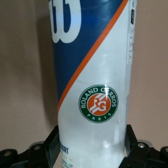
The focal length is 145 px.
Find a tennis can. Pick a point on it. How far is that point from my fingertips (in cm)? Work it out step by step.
Where the fingertips would meet: pixel (93, 131), depth ~ 16.4 cm
Tennis can: pixel (91, 82), depth ~ 10.3 cm
Forward = object depth - fingertip depth = 10.3 - 16.4 = -6.1 cm
Right of the fingertips ~ 0.2 cm
Down from the fingertips ~ -5.7 cm
Total distance = sqrt(forward**2 + right**2 + down**2) = sqrt((-6.1)**2 + 0.2**2 + (-5.7)**2) = 8.4 cm
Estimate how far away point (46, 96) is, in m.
0.194
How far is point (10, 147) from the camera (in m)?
0.193
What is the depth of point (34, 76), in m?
0.183
